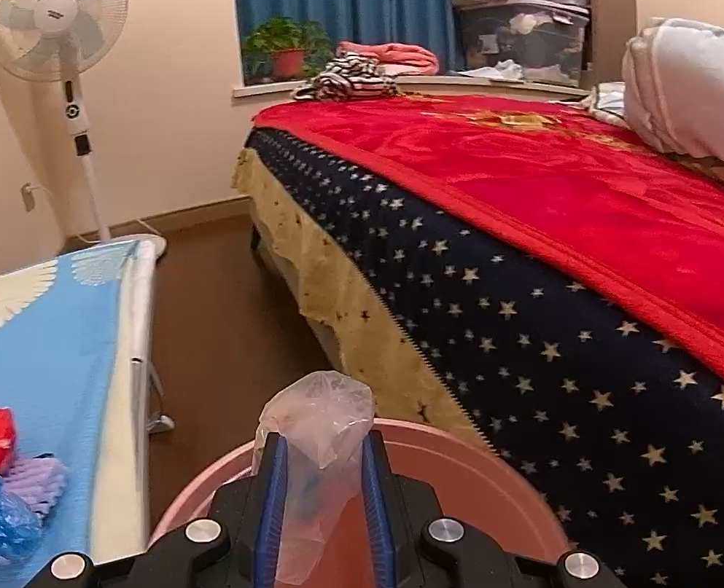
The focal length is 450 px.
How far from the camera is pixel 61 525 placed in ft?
0.640

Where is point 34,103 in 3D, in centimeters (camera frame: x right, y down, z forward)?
(-112.7, -72.2, 117.2)

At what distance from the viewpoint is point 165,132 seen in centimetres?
143.5

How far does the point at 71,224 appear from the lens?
4.651 feet

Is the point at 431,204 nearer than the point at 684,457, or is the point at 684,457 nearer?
the point at 684,457

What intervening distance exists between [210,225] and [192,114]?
1.466ft

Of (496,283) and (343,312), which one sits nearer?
(496,283)

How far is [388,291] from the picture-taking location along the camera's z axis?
1.340 ft

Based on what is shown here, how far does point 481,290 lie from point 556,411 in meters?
0.090

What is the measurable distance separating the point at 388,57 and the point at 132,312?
1649 millimetres

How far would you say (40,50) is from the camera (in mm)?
914

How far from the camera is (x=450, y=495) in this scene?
0.979ft

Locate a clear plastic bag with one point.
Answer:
(319,430)

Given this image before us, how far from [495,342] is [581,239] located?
8.4 cm

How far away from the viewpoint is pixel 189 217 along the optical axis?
1606 mm

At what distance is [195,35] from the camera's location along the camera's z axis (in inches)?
52.14

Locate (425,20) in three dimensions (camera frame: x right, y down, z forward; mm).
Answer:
(382, -1541, 2160)

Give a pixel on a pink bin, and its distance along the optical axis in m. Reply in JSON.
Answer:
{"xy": [469, 466], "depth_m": 0.287}

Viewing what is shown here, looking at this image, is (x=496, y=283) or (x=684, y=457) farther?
(x=496, y=283)
